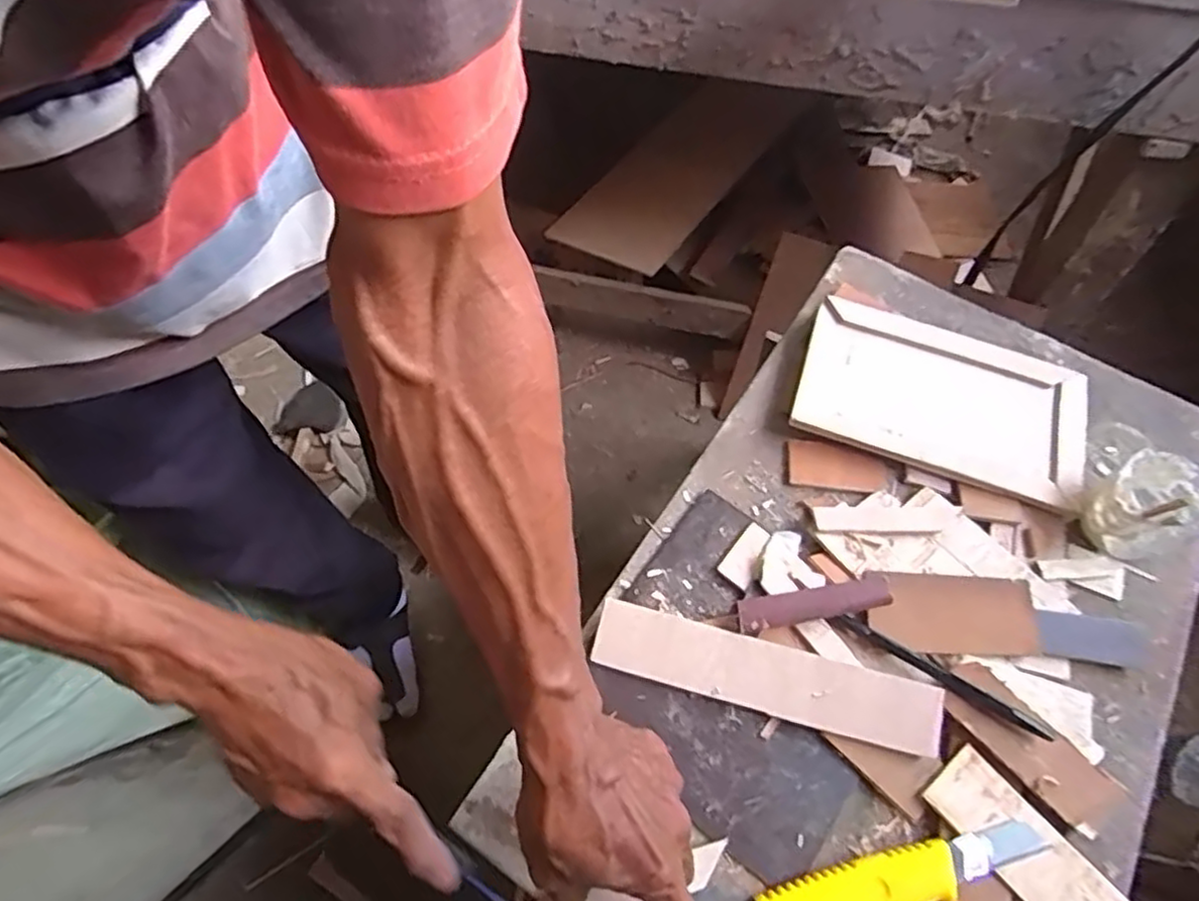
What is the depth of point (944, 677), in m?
0.43
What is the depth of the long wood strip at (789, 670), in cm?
43.5
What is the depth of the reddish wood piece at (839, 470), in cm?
52.5
